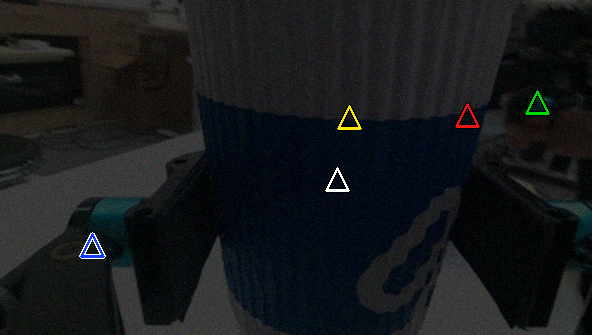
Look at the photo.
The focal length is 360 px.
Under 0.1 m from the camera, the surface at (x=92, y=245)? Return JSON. {"value": true}
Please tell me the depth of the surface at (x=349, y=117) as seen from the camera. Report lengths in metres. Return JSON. {"value_m": 0.059}
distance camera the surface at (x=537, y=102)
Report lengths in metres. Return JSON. {"value_m": 0.275}
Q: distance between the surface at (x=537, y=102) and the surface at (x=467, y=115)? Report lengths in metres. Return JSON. {"value_m": 0.262}
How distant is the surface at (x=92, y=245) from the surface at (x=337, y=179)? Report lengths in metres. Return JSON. {"value_m": 0.045}
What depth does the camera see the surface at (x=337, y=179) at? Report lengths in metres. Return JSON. {"value_m": 0.064}
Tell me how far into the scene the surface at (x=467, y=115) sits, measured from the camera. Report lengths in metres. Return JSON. {"value_m": 0.067}
